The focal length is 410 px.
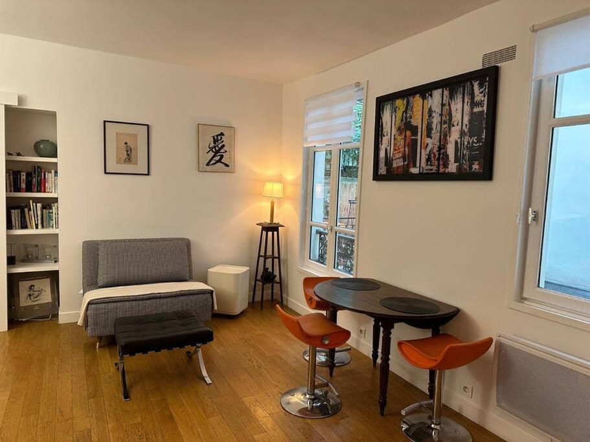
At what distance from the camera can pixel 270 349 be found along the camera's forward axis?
3645 mm

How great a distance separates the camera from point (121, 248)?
13.2 feet

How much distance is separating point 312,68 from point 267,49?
70 centimetres

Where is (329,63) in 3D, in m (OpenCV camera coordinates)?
(0.34, -1.55, 3.97)

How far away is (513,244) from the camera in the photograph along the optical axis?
2383 millimetres

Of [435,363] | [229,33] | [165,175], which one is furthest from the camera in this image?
[165,175]

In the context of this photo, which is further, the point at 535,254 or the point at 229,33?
the point at 229,33

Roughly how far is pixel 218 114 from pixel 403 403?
3490 mm

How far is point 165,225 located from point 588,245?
375 cm

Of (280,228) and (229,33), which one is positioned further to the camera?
(280,228)

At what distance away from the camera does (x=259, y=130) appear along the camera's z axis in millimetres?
4906

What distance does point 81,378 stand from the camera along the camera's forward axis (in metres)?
2.96

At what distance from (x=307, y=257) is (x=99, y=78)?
286 centimetres

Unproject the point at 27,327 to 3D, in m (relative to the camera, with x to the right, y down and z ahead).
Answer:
(-2.56, 1.02, 3.88)

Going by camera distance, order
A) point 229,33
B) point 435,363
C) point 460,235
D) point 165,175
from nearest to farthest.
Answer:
point 435,363 → point 460,235 → point 229,33 → point 165,175

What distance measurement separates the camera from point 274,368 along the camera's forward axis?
326 centimetres

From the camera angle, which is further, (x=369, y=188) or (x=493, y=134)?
(x=369, y=188)

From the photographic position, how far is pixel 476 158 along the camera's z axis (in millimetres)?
2586

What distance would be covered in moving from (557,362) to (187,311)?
2595 mm

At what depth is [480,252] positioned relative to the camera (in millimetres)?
2578

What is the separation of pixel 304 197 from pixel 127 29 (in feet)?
7.77

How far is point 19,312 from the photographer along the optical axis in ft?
13.1

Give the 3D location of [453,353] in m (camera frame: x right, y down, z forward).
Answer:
(0.86, 0.71, 2.20)
